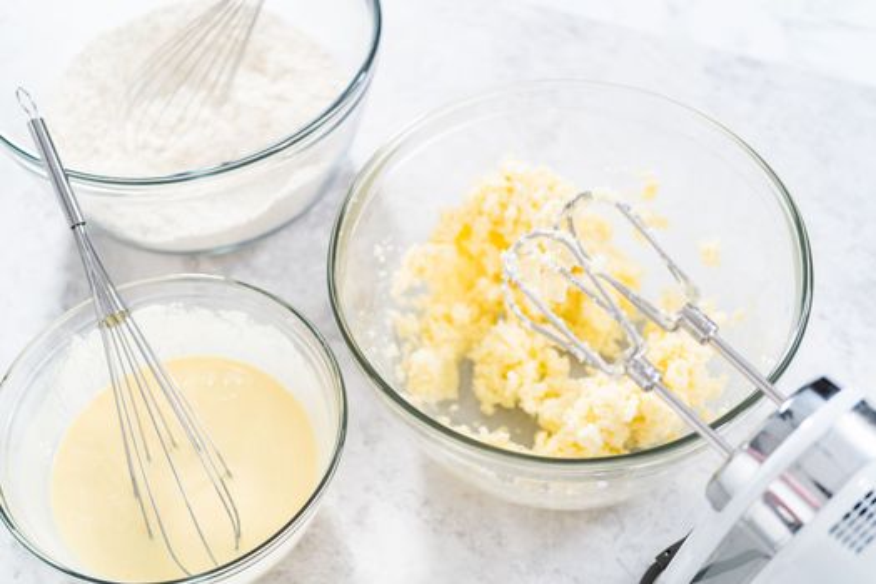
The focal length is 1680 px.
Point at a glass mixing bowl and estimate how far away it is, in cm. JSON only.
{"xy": [583, 157], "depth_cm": 94.3}
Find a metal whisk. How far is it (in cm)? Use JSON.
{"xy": [140, 386], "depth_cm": 85.3}
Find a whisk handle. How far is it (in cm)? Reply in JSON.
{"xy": [52, 161], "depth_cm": 80.7}
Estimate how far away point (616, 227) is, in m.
0.935
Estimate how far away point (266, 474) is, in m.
0.850
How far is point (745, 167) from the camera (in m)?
0.892
